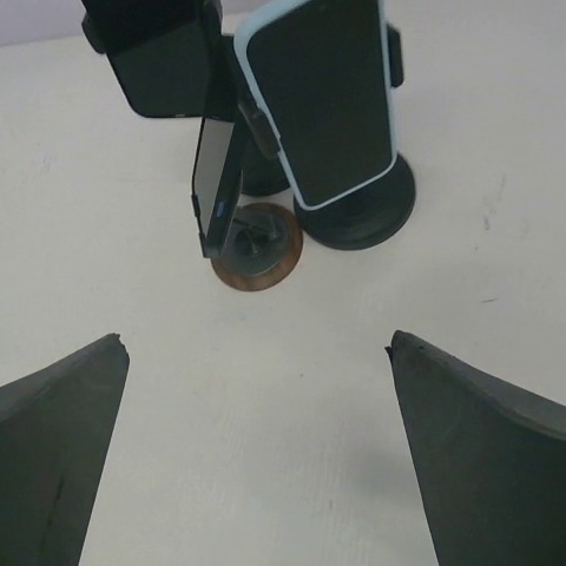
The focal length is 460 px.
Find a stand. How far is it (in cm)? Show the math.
Pixel: (360, 221)
Opposite edges: (312, 235), (414, 187)
Apparent span = √((414 − 312)² + (235 − 187)²) = 113 px
True span ≈ 9.9 cm
Distance = focal length × true span / apparent span = 460 × 9.9 / 113 = 40.3 cm
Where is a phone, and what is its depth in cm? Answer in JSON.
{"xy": [313, 56], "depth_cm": 22.9}
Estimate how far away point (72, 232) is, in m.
0.542
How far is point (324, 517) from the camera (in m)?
0.340
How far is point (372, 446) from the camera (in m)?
0.347
